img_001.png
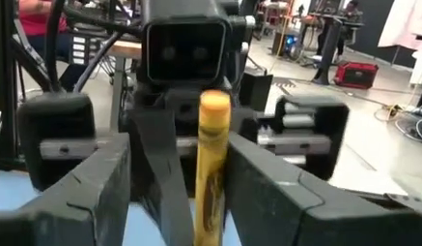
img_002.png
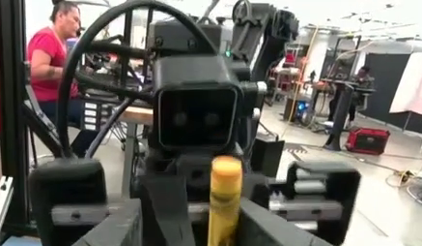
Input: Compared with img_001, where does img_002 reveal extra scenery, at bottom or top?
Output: top
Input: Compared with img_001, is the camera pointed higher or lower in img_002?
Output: higher
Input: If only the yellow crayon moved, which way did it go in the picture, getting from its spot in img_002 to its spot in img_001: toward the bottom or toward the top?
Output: toward the top
